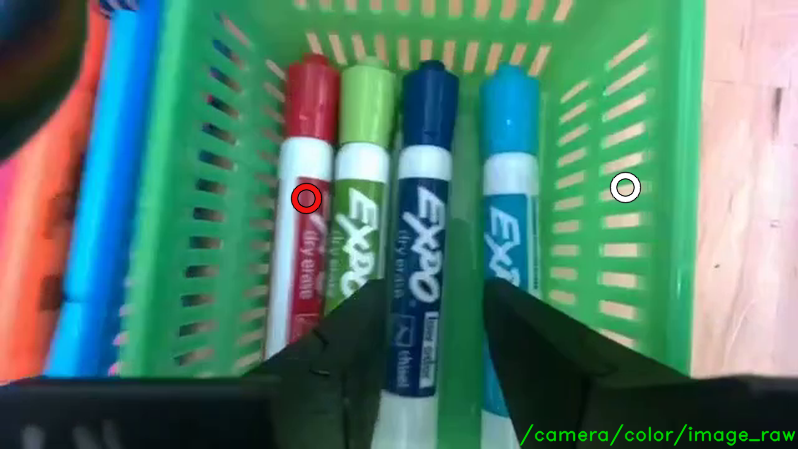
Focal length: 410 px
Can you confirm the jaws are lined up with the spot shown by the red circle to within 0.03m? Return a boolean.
false
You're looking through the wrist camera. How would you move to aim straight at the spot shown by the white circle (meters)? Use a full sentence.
The planar move that aligns the end effector with the spot shown by the white circle is 0.042m right and 0.032m up.
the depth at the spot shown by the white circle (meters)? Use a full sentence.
Measured from the camera, the spot shown by the white circle is 0.094m away.
